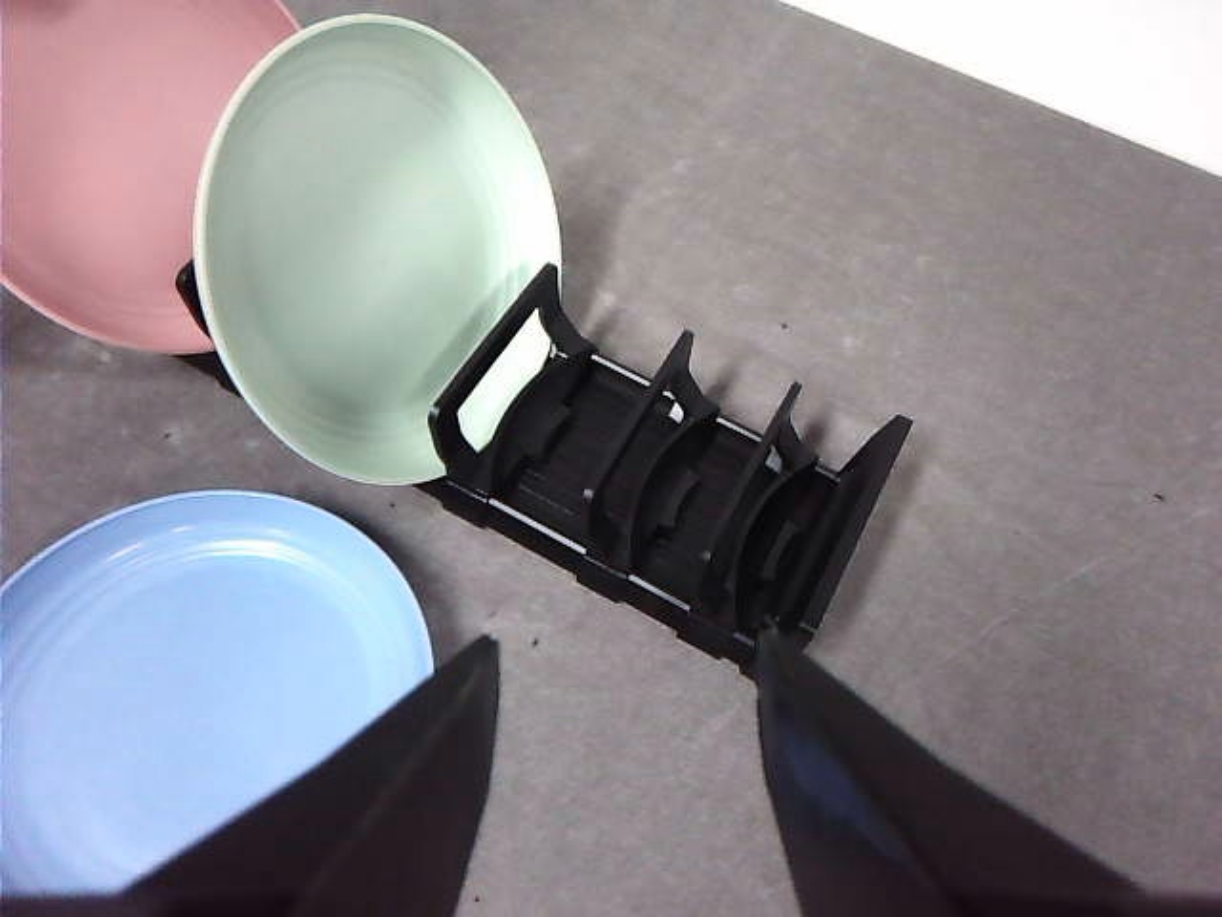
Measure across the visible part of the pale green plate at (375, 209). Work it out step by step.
Real size ≈ 18.6 cm
Edge pixels: (264, 417), (466, 52)
Apparent size = sqrt((466 - 264)^2 + (417 - 52)^2) = 417 px
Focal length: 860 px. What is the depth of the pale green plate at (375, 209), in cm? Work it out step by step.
Distance from the camera = focal length * real size / apparent size = 860 * 18.6 / 417 = 38.4 cm
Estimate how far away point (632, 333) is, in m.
0.501
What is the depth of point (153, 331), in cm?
41.3
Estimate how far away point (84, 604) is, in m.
0.388
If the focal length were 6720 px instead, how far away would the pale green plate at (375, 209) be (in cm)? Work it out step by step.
Distance from the camera = focal length * real size / apparent size = 6720 * 18.6 / 417 = 299.7 cm
